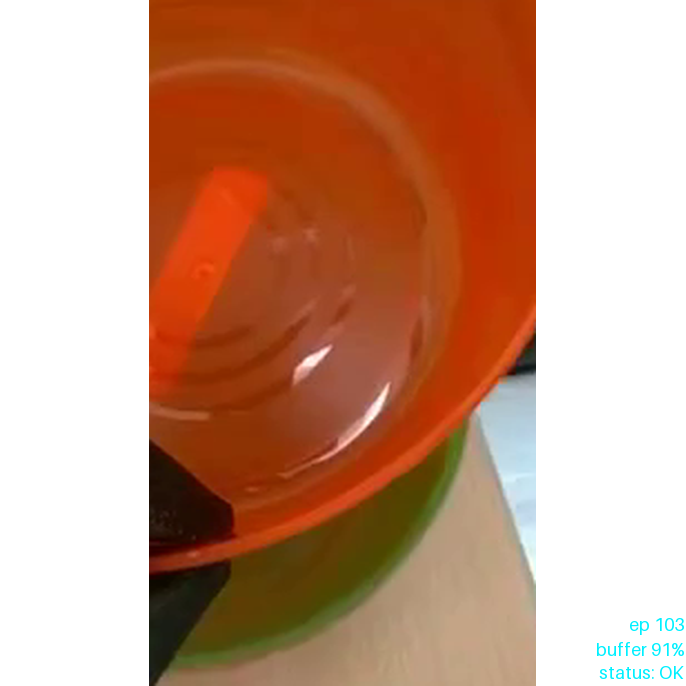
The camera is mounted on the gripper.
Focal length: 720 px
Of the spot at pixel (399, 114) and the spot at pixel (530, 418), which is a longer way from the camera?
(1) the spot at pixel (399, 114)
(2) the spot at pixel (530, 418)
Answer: 2
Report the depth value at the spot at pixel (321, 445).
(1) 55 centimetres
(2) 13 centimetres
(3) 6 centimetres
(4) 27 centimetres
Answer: 2
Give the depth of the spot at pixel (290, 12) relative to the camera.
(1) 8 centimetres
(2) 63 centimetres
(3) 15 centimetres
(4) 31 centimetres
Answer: 3
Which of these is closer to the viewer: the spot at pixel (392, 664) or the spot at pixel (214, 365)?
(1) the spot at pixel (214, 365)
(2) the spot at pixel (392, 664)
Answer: 1
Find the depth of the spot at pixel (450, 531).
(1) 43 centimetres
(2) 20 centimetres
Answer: 2
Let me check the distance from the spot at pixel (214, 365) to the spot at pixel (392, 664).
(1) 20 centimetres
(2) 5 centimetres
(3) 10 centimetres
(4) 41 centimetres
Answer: 3
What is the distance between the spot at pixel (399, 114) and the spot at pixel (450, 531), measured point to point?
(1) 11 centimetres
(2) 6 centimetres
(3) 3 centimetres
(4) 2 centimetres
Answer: 1
